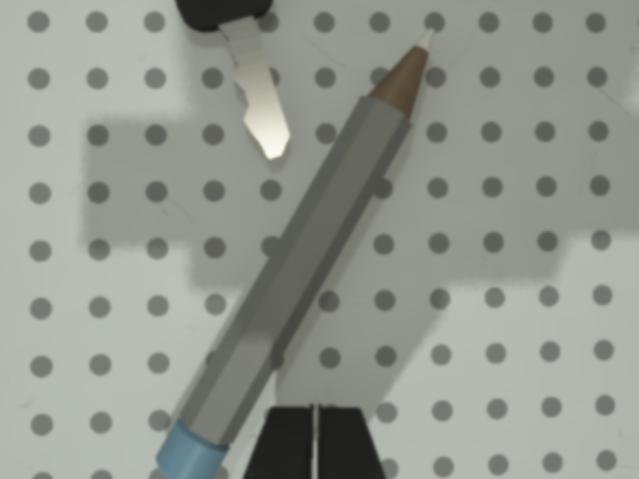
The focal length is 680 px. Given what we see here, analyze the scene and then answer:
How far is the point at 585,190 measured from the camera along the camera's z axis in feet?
0.43

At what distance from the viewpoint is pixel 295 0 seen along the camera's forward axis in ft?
0.42

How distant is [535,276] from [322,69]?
0.188 feet

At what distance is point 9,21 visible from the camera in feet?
0.41

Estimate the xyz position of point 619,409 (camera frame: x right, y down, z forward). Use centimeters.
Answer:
(5.8, 3.3, 13.4)

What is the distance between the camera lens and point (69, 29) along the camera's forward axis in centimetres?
12.5

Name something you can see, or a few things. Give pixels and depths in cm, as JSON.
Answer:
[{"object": "pencil", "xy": [292, 276], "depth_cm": 11.9}, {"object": "key", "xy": [232, 11], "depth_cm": 12.3}]

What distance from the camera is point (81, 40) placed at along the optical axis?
0.412 feet

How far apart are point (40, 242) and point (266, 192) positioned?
0.140 feet

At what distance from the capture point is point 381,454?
0.430 feet

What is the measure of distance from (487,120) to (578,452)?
0.218 feet

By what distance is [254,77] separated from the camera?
12.4 centimetres

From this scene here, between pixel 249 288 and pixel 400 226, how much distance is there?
0.101 feet

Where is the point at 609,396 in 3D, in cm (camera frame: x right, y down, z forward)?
(5.6, 3.0, 13.3)

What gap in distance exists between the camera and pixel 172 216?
12.7 centimetres
